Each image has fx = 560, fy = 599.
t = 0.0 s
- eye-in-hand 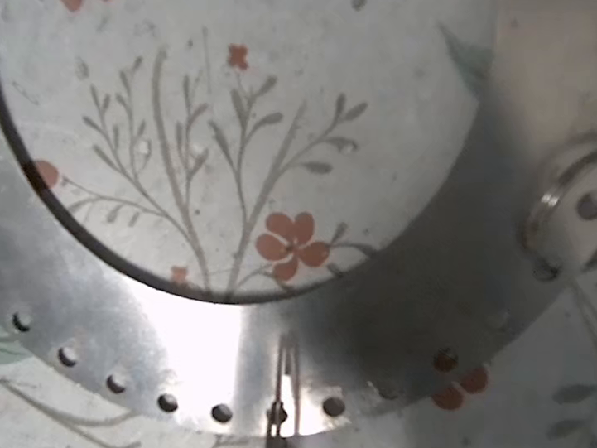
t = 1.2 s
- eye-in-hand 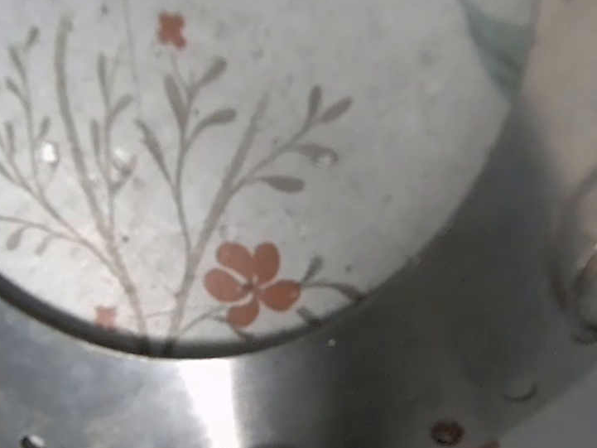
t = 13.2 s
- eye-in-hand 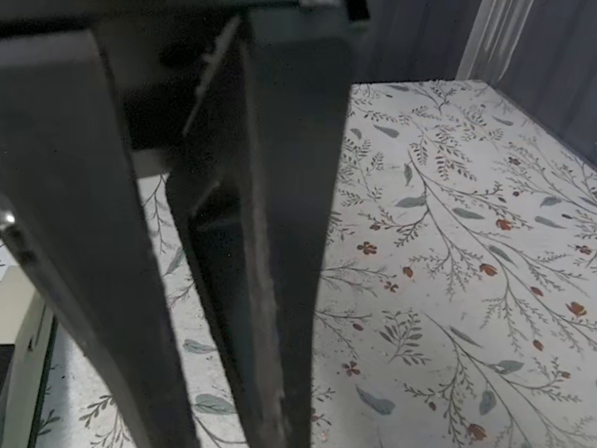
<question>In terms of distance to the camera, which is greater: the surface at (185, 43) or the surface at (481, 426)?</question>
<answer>the surface at (481, 426)</answer>
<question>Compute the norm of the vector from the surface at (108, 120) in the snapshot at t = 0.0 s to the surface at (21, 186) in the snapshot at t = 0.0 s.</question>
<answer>about 2.1 centimetres</answer>
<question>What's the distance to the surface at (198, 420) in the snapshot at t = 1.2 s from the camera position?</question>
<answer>about 8.4 centimetres</answer>
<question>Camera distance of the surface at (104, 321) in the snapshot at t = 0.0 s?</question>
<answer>about 10.9 centimetres</answer>
